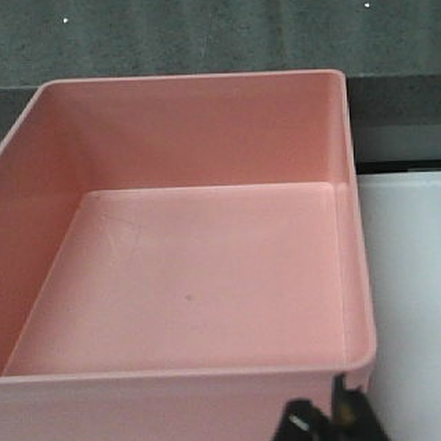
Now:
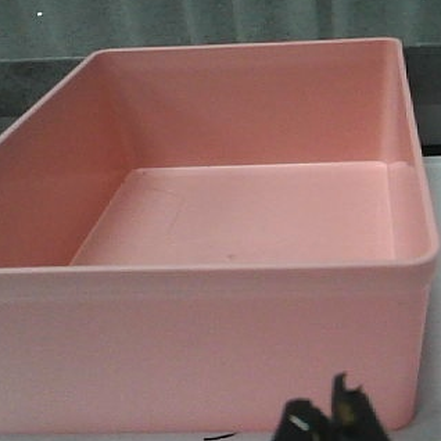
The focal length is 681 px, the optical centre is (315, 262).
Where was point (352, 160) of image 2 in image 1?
[301, 180]
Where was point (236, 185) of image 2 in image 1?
[190, 210]
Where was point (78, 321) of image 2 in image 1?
[52, 416]
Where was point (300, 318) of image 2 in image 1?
[253, 408]
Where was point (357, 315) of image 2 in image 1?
hidden
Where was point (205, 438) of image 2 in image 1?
out of view
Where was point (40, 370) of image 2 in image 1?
out of view
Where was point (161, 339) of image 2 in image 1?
[129, 426]
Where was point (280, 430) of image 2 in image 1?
on the gripper
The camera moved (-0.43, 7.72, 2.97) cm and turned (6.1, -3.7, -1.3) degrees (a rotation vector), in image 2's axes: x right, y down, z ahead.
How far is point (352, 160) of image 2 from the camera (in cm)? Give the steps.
Match in image 1: (301, 180)
Lens distortion: small
Without the rotation = (301, 180) rotated by (-6.1, 3.7, 1.3) degrees = (346, 253)
Disparity in y = 253 − 160 = 93 px
Pixels from centre = 253 − 262 = -9 px
Depth = (focal length × move down − pixels from centre × move ahead) / disparity = (681 × 7.72 − (-9) × 2.97) / 93 = (5257.32 − (-26.73)) / 93 = 5284.05 / 93 = 56.8 cm
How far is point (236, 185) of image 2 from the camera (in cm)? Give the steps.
Match in image 1: (190, 210)
Lens distortion: small
Without the rotation = (190, 210) rotated by (-6.1, 3.7, 1.3) degrees = (236, 280)
Disparity in y = 280 − 185 = 95 px
Pixels from centre = 280 − 262 = 18 px
Depth = (focal length × move down − pixels from centre × move ahead) / disparity = (681 × 7.72 − 18 × 2.97) / 95 = (5257.32 − 53.46) / 95 = 5203.86 / 95 = 54.8 cm
